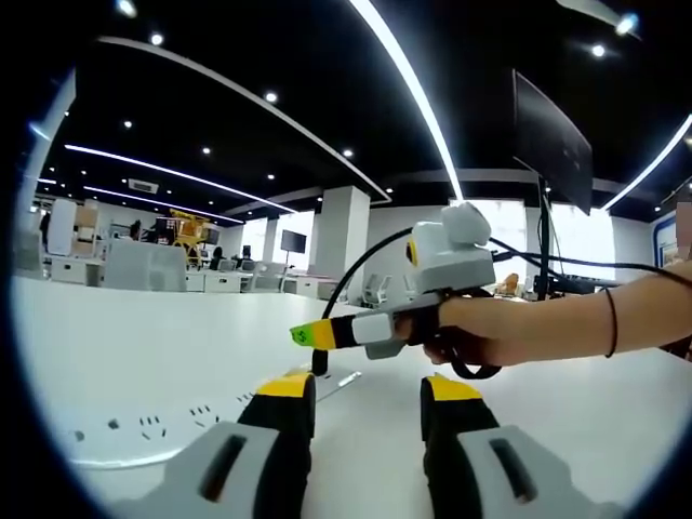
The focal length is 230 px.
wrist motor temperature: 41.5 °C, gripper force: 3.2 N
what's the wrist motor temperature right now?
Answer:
the wrist motor is at 41.5 °c.
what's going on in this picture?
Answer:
someone's hand is holding a grey and white gripper device with yellow tips over a white table in a big office with a black ceiling.
If you measured from the camera, would the stand near <544, 238> or the spot at <505, 198> be closer?
Answer:
the stand near <544, 238>
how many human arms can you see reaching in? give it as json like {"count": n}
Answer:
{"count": 1}
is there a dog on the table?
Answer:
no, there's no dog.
